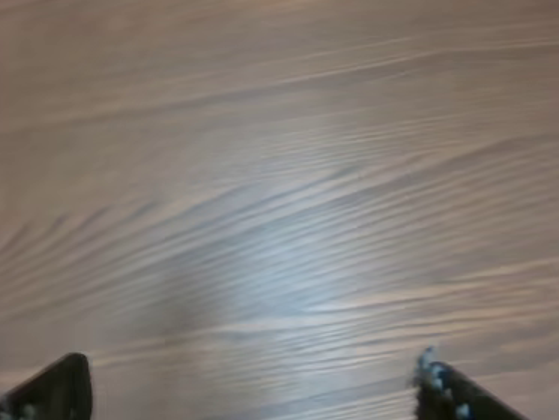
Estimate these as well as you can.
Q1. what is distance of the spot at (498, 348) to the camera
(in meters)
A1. 0.440 m.

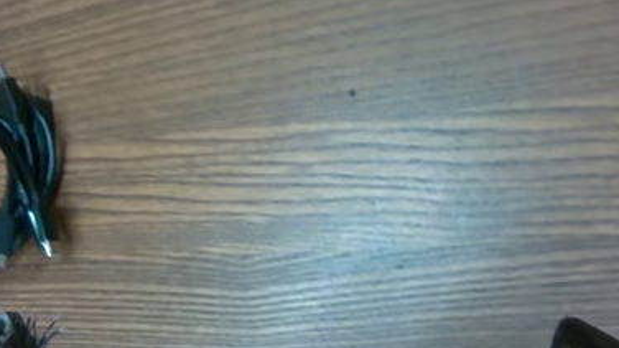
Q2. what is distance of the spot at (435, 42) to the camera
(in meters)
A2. 0.304 m.

